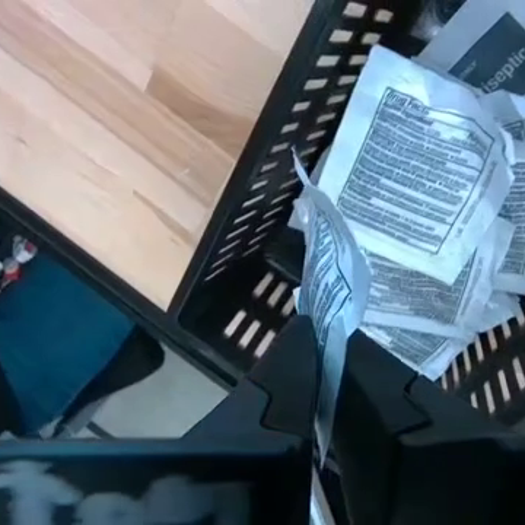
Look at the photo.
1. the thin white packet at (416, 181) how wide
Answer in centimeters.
The width across the thin white packet at (416, 181) works out to 4.9 centimeters.
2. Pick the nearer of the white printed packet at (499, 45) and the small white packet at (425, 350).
The nearer to the camera, of the white printed packet at (499, 45) and the small white packet at (425, 350), is the white printed packet.
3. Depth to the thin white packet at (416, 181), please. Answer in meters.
The thin white packet at (416, 181) sits 0.133 meters from the camera.
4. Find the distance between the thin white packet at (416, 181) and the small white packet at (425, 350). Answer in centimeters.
The Euclidean distance from the thin white packet at (416, 181) to the small white packet at (425, 350) measures 7.3 centimeters.
